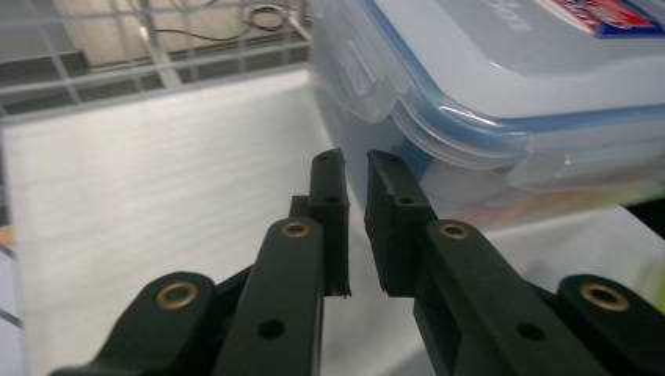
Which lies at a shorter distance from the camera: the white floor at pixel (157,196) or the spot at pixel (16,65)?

white floor at pixel (157,196)

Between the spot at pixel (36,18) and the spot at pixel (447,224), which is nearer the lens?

spot at pixel (447,224)

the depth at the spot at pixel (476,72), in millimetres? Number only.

139

